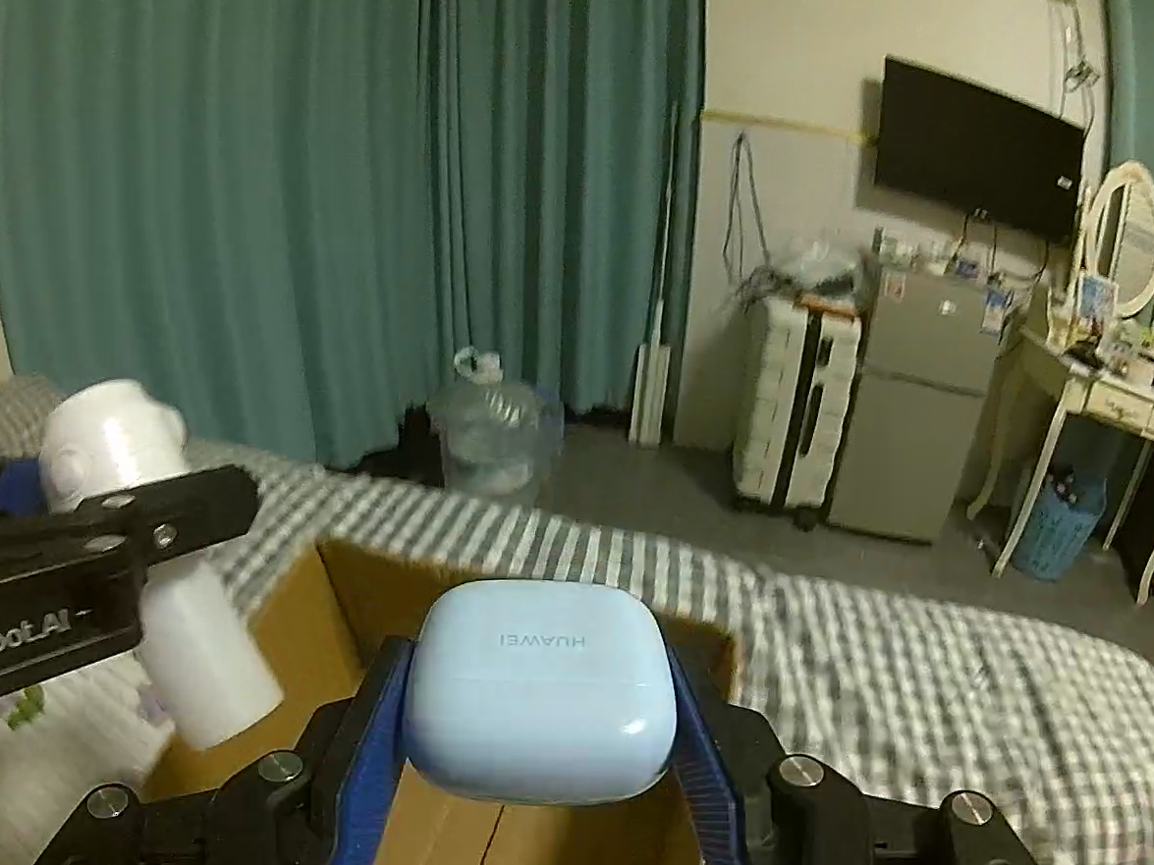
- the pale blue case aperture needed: 4.4 cm.
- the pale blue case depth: 9.3 cm.
